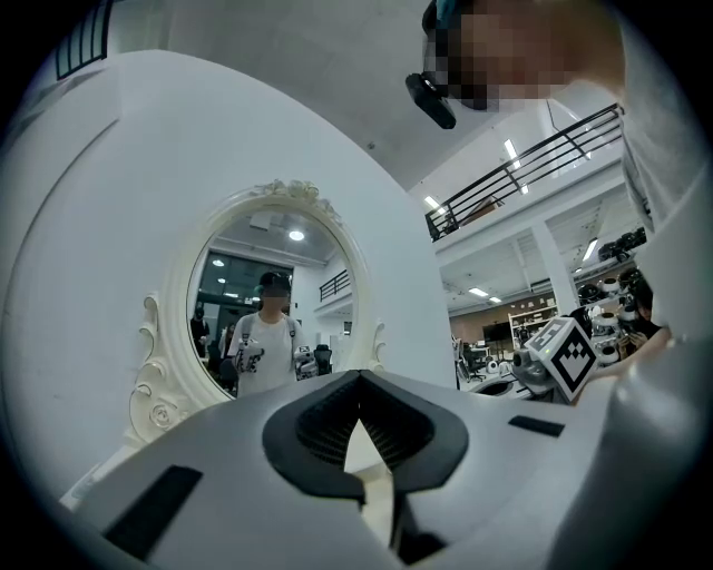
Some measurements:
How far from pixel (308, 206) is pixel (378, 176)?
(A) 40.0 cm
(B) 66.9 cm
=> B
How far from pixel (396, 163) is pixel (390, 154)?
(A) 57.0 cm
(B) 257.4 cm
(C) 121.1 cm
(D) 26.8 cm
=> D
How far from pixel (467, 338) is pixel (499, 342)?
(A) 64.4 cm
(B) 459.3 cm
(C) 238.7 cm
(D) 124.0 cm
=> D
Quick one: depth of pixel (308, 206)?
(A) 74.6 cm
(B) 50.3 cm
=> B
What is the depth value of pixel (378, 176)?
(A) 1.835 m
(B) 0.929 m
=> B
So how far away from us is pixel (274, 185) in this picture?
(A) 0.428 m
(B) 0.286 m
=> A
